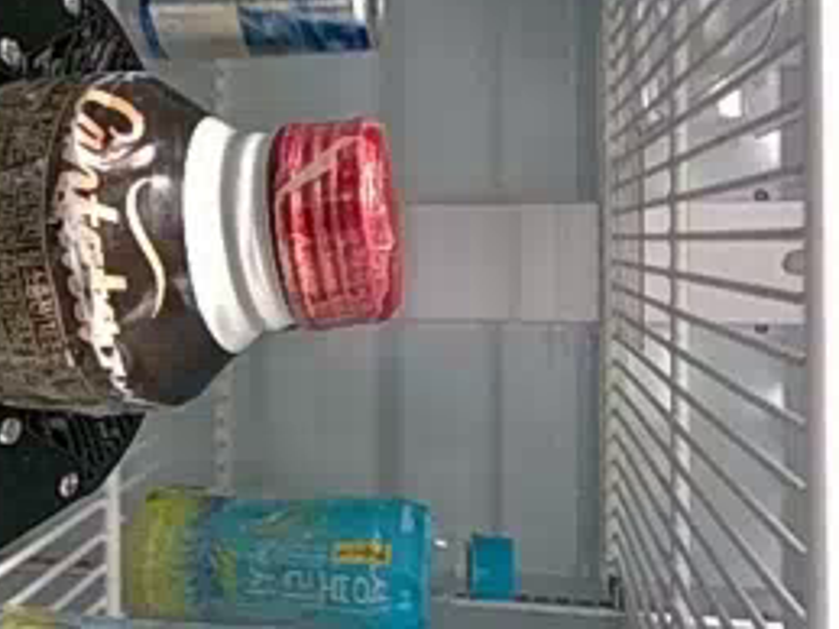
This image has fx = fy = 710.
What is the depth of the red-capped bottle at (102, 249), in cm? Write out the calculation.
Real span ≈ 5.9 cm
Edge pixels: (102, 79), (102, 410)
Apparent span = 410 - 79 = 331 px
Depth = focal length * real span / apparent span = 710 * 5.9 / 331 = 12.7 cm
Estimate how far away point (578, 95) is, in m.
0.506
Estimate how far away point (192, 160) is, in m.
0.126
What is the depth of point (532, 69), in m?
0.510
